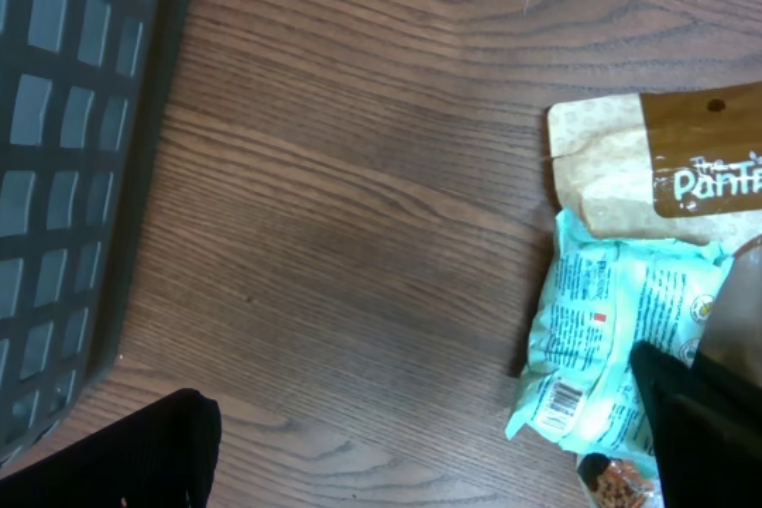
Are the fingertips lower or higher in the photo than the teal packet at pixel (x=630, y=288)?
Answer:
Lower.
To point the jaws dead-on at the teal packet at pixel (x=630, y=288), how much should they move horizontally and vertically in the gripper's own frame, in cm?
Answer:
Right by 8.9 centimetres, down by 3.1 centimetres.
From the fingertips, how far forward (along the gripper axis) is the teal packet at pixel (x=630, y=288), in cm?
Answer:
10.7 centimetres.
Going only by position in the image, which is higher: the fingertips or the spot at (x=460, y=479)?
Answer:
The fingertips.
